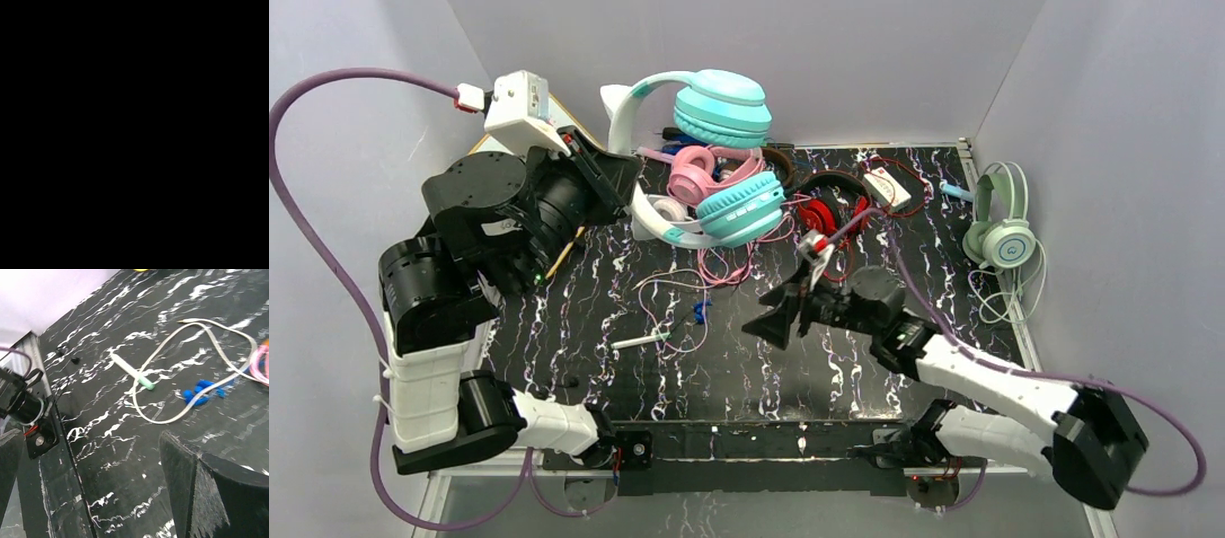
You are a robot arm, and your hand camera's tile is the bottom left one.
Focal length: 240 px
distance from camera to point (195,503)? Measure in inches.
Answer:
approximately 3.9 inches
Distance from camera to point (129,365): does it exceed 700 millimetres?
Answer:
no
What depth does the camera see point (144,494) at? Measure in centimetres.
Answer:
approximately 33.2 centimetres
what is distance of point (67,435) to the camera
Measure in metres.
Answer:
approximately 0.436 metres
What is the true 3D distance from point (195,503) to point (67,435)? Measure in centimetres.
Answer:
approximately 36.9 centimetres
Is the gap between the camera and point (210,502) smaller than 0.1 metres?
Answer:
yes
